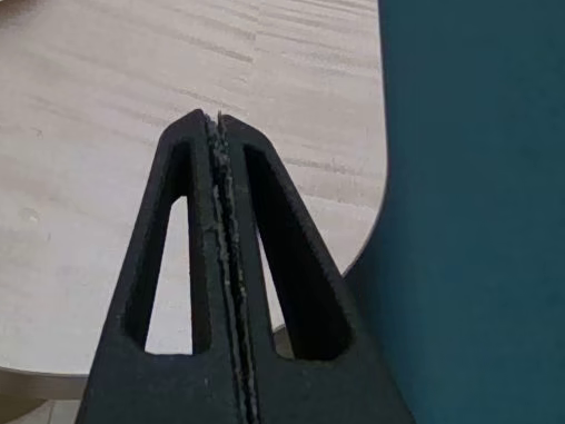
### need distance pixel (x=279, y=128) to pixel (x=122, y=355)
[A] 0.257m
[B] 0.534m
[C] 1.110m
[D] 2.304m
[A]

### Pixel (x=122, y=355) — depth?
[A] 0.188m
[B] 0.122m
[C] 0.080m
[C]

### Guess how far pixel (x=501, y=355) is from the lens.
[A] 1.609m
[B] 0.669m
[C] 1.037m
[B]

